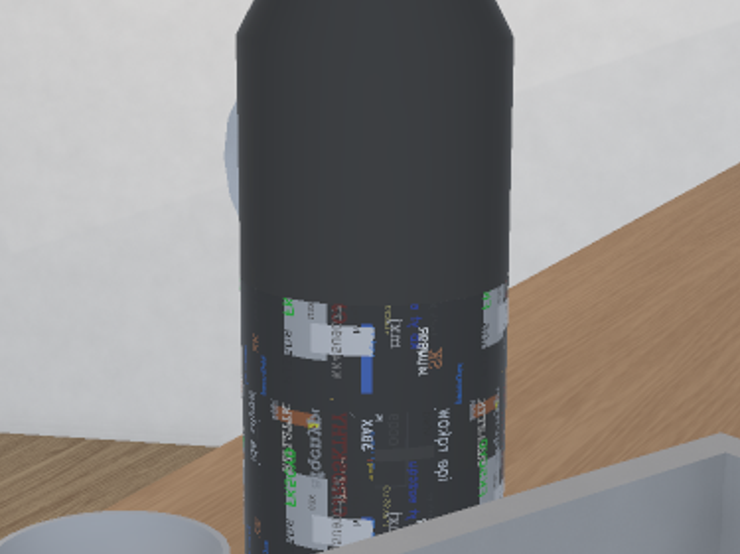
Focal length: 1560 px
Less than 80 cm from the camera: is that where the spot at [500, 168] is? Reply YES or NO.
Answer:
YES.
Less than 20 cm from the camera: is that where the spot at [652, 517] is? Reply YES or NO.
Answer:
NO.
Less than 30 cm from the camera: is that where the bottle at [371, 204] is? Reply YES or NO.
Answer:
NO.
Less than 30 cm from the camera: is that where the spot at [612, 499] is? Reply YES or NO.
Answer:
NO.
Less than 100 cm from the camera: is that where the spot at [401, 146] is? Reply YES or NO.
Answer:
YES.
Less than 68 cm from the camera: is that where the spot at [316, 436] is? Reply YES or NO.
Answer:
YES.
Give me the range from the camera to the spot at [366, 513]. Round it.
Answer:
About 49 cm.
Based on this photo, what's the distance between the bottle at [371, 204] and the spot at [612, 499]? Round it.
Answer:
About 11 cm.
